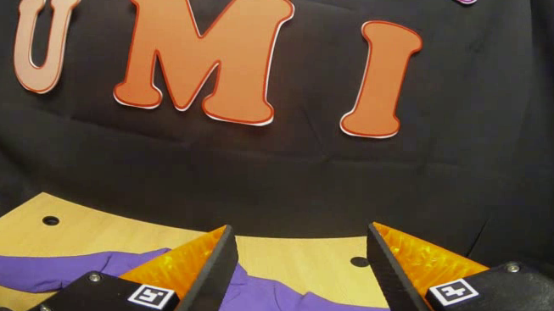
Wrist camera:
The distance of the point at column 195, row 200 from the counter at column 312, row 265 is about 13.6 inches.
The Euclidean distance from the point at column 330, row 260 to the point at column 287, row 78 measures 20.8 inches.
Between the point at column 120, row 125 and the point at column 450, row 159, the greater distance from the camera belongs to the point at column 450, row 159.
